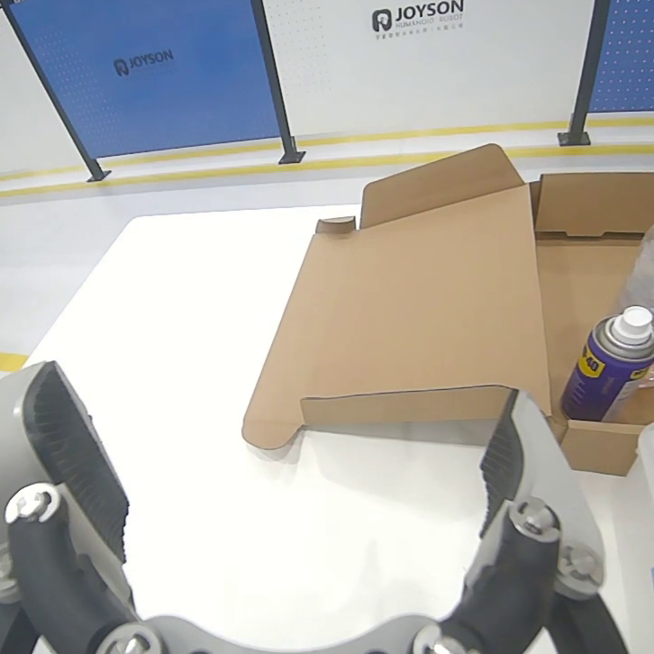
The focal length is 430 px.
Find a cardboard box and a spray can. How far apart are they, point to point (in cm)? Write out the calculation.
Cardboard box: pixel (470, 281), depth ≈ 41.8 cm
Spray can: pixel (622, 344), depth ≈ 28.5 cm
Difference across the image ≈ 8.4 cm
Depth difference = 41.8 - 28.5 = 13.3 cm
Total distance = sqrt(difference across the image^2 + depth difference^2) = sqrt(8.4^2 + 13.3^2) = 15.7 cm
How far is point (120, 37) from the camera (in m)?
2.277
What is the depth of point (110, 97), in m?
2.584
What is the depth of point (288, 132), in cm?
245.9
